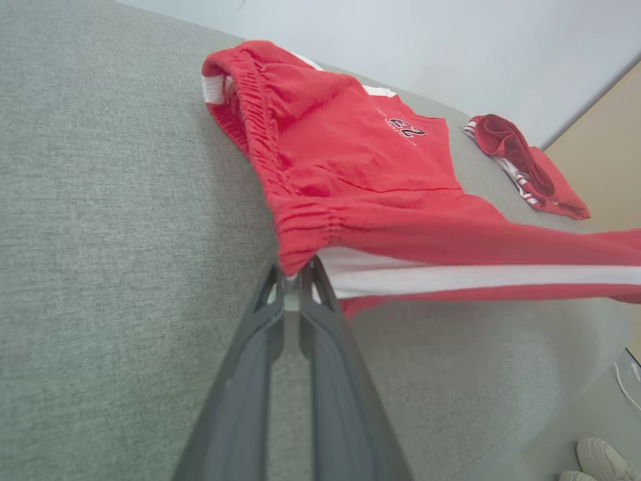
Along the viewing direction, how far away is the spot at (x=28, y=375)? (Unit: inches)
Roughly 3.9 in from the viewpoint.

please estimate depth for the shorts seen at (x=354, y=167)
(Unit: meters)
It's 0.237 m away.

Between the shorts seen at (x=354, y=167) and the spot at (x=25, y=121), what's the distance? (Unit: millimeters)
roughly 194 mm

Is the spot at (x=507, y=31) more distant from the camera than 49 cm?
yes

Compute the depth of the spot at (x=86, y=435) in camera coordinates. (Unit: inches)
Approximately 3.9 in.

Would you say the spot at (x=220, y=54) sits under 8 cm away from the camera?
no

